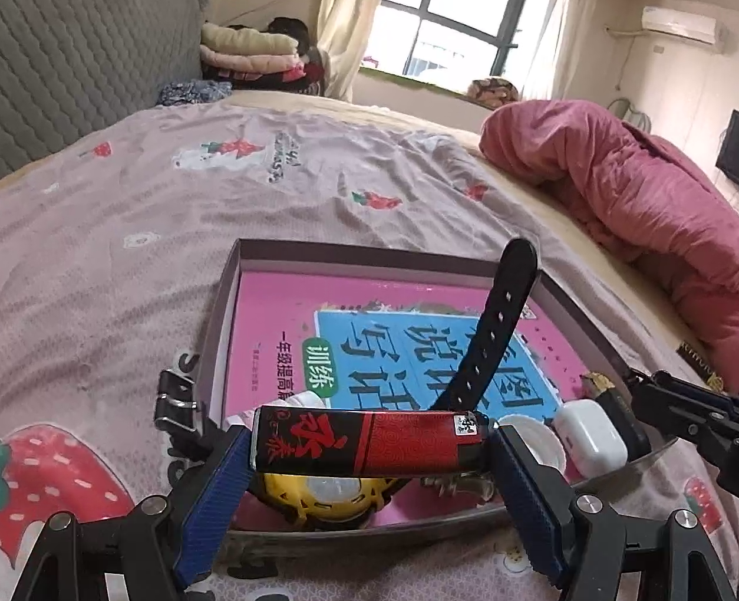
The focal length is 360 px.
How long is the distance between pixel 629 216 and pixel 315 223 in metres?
0.641

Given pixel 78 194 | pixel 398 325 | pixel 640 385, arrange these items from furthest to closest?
pixel 78 194 → pixel 398 325 → pixel 640 385

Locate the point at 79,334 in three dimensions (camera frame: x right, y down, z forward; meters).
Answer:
(-0.192, 0.017, 0.185)

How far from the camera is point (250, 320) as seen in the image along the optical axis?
0.794 feet

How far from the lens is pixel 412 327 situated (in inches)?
10.75

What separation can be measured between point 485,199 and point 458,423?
1.878ft

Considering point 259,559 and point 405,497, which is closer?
point 259,559

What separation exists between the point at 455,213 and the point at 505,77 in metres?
3.544

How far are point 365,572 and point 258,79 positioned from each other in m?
1.920

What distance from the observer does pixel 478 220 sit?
551 mm

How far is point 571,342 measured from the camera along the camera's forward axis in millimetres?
301

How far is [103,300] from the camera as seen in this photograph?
21.4 cm

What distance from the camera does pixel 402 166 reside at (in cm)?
61.4

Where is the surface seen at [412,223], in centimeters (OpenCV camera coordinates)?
(5.3, -9.6, 44.5)

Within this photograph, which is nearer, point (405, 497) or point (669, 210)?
point (405, 497)

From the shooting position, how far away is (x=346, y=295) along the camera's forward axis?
0.291 meters

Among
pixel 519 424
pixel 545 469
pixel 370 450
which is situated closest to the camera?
pixel 545 469

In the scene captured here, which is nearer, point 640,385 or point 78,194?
point 640,385

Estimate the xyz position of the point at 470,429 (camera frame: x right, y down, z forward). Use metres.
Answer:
(0.034, 0.043, 0.114)

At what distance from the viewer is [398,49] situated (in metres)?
2.907

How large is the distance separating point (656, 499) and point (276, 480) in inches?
10.58

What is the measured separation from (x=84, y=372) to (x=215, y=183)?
0.325m

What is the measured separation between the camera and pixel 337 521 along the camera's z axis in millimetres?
128
